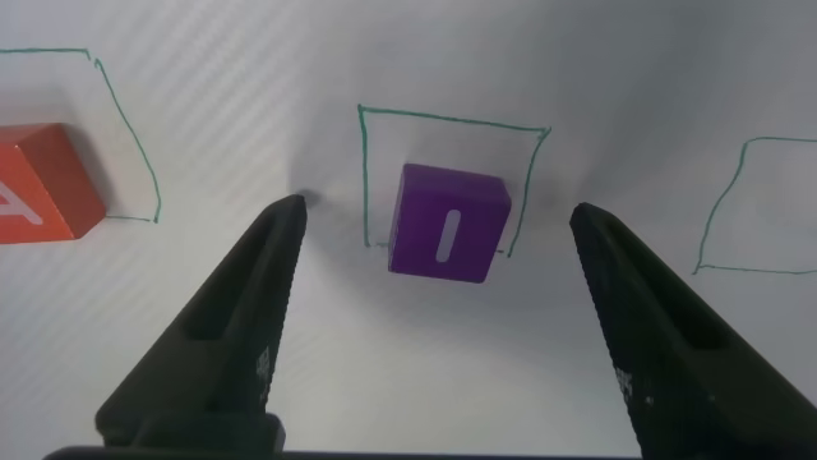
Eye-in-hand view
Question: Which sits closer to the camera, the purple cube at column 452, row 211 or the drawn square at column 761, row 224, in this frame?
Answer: the purple cube

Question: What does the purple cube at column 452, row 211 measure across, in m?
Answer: 0.030 m

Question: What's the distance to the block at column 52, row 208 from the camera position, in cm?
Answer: 11.0 cm

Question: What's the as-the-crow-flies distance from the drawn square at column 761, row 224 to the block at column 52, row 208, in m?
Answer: 0.213 m

